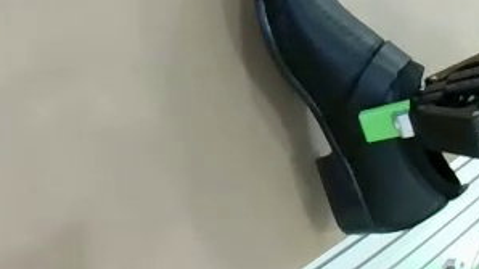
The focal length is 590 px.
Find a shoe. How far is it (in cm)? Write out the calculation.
Position in the image: (386, 186)
Endpoints: (290, 85), (392, 44)
Apparent size = sqrt((392 - 290)**2 + (85 - 44)**2) = 110 px
Real size ~ 8.3 cm
Depth = focal length * real size / apparent size = 590 * 8.3 / 110 = 44.5 cm
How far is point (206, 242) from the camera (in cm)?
44.3
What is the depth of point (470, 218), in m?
0.810
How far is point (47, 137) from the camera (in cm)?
38.8
